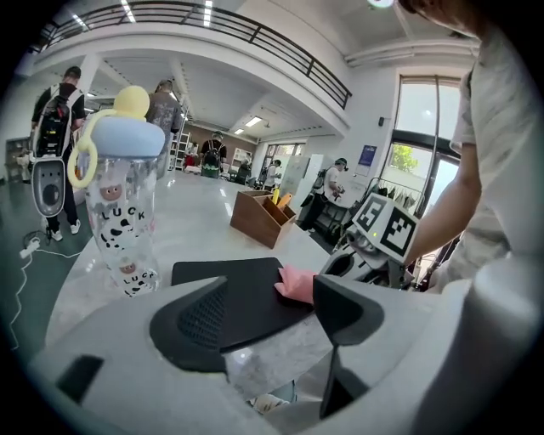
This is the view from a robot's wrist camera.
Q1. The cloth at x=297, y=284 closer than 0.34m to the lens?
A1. yes

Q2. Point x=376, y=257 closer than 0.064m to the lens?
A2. no

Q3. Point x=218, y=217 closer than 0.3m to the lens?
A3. no

